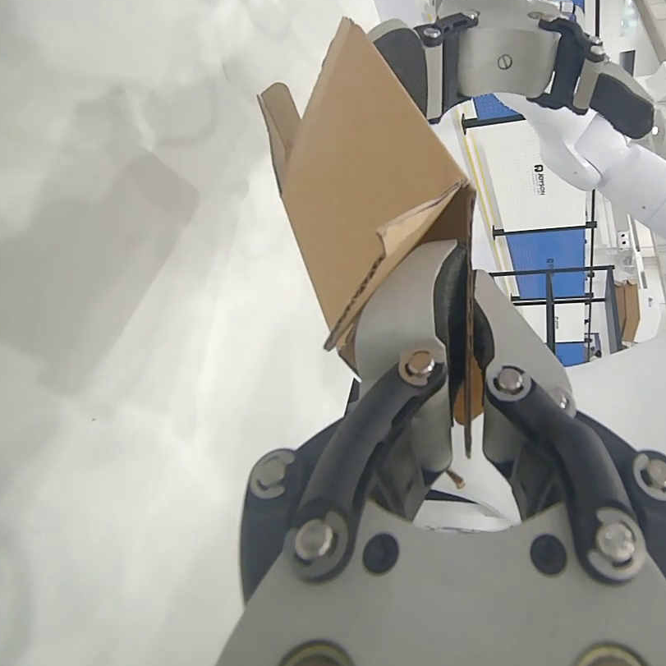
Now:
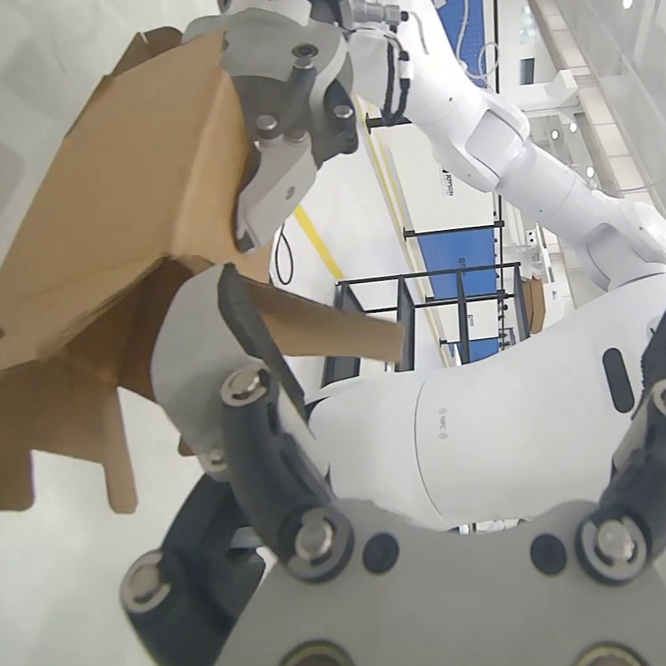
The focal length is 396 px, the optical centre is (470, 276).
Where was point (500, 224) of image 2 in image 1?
[592, 225]
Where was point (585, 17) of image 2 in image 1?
out of view
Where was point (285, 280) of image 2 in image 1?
hidden
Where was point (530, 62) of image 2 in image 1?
[630, 54]
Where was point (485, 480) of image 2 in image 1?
hidden
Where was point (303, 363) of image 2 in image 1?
hidden
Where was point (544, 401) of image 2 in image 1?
[650, 415]
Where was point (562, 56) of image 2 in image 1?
out of view
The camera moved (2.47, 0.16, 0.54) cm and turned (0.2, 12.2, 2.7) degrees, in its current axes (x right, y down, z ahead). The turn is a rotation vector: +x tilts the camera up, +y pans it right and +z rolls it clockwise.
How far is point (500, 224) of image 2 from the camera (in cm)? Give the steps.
In image 1: (592, 225)
Lens distortion: small
Corrected for the turn = (592, 225) rotated by (-0.2, -12.2, -2.7) degrees = (502, 225)
Disparity in x = 502 − 500 = 2 px, too small to triangulate
Depth by eye ≈ 391.3 cm
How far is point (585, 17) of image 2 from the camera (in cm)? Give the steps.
In image 1: out of view, so can't triangulate
Depth by eye ≈ 605.3 cm
